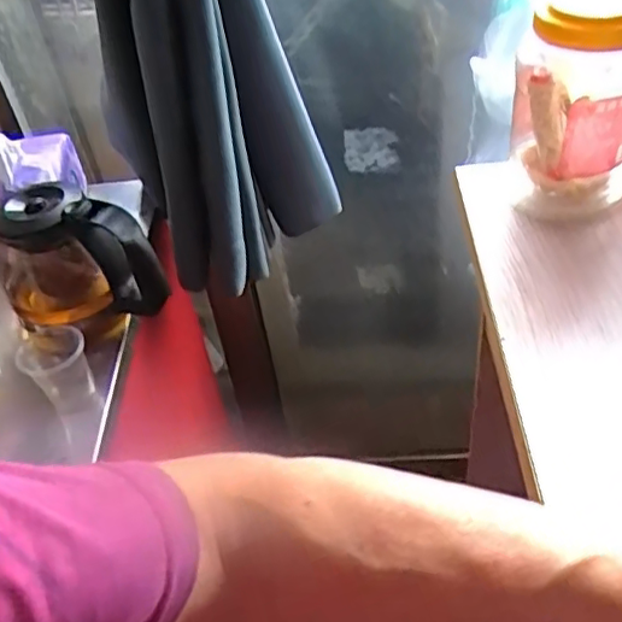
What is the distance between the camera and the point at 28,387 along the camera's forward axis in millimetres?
735

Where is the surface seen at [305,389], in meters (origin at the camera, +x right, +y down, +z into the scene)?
(-0.010, 0.158, 1.389)

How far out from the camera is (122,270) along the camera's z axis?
613 millimetres

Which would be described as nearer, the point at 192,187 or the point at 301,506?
the point at 301,506

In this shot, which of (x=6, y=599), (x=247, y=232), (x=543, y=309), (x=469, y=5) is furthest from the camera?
(x=469, y=5)

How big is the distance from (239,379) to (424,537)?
0.745 metres

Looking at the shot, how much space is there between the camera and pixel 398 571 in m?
0.311

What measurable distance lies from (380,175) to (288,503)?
1002 mm

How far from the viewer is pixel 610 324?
1.605ft

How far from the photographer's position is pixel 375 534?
31.4cm

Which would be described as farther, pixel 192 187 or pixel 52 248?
pixel 192 187

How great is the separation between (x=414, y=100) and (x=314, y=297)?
48.9 cm

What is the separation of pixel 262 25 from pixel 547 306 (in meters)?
0.300

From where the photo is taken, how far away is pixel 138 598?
266 millimetres

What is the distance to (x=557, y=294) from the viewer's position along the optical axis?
521 mm

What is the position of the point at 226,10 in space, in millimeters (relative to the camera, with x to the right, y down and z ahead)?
(-60, -213, 494)

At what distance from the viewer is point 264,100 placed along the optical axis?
0.594 metres

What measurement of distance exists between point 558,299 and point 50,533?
15.61 inches

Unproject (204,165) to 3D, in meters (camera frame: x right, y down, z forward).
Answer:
(-0.103, -0.141, 0.675)

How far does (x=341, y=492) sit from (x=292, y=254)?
3.360ft

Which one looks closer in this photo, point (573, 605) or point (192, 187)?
point (573, 605)

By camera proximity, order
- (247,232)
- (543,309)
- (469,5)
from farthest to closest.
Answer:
(469,5), (247,232), (543,309)

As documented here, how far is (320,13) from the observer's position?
940 mm
